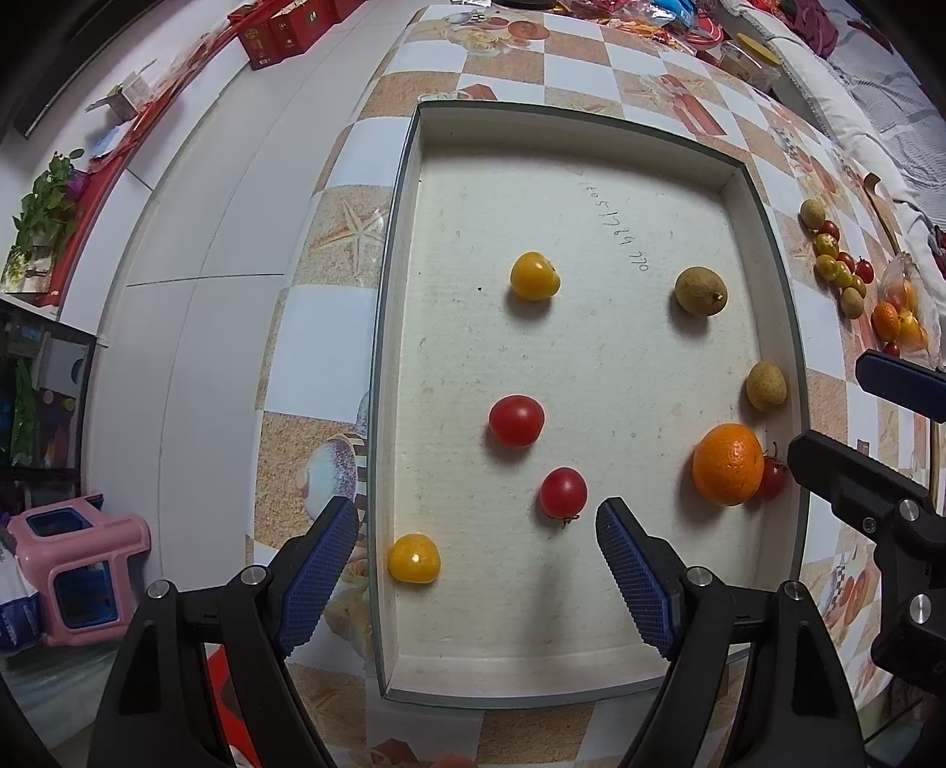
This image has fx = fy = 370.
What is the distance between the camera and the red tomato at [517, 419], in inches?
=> 5.7 in
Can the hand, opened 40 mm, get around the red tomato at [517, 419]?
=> Yes
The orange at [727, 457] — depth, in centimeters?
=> 13.1 cm
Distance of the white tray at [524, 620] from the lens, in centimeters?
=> 15.1 cm
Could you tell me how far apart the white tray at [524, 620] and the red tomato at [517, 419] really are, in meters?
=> 0.097 m
